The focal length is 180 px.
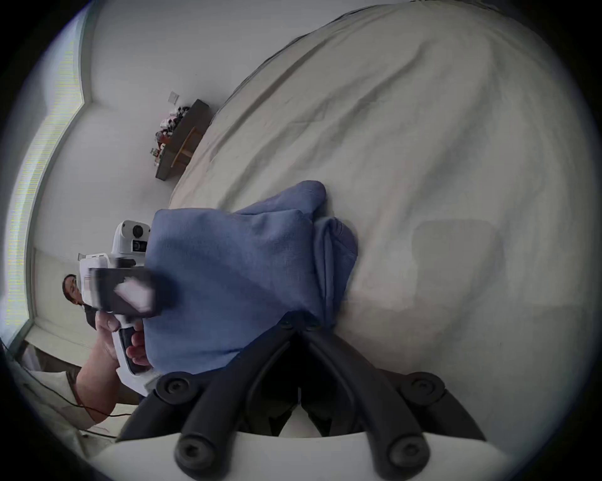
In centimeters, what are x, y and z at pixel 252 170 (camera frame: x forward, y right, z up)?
(20.8, -6.1, 8.9)

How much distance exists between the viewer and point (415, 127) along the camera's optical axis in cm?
8.7

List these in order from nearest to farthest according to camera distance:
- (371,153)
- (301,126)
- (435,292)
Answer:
(435,292)
(371,153)
(301,126)

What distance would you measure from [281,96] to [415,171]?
30.0cm

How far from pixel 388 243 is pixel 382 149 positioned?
6.4cm

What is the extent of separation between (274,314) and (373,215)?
8.9cm

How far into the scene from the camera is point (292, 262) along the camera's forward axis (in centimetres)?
10.6

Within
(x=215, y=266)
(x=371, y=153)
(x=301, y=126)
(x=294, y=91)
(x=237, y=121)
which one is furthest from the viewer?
(x=237, y=121)

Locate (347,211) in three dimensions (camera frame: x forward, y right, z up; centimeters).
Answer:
(10.9, 3.0, 1.9)

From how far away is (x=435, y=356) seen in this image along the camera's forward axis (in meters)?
0.054

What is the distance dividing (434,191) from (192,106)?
1.883 m

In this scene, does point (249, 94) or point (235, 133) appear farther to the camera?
point (249, 94)

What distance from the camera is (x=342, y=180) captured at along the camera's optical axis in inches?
4.58

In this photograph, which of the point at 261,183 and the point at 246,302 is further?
the point at 261,183

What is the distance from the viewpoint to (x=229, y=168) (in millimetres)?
273

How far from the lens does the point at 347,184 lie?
4.46 inches

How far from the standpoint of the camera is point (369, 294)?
0.286ft

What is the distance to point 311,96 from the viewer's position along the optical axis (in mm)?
185

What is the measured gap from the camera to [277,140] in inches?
7.61

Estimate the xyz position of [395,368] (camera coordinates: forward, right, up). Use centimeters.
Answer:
(6.5, 4.7, -6.3)

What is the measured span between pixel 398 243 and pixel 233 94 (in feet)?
4.350

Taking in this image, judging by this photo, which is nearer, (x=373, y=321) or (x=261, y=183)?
(x=373, y=321)

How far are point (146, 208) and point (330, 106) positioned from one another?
7.775 ft
